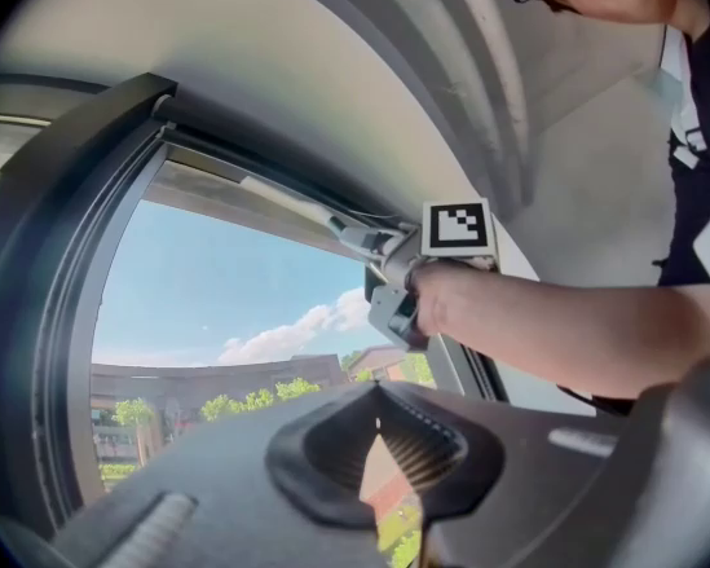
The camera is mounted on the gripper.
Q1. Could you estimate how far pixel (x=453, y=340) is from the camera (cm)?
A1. roughly 56.6 centimetres

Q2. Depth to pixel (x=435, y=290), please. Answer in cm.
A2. roughly 16.1 centimetres

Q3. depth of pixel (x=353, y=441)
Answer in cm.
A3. roughly 7.8 centimetres

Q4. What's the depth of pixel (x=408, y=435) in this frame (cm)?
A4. roughly 7.5 centimetres

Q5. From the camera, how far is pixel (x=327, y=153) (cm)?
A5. roughly 41.8 centimetres

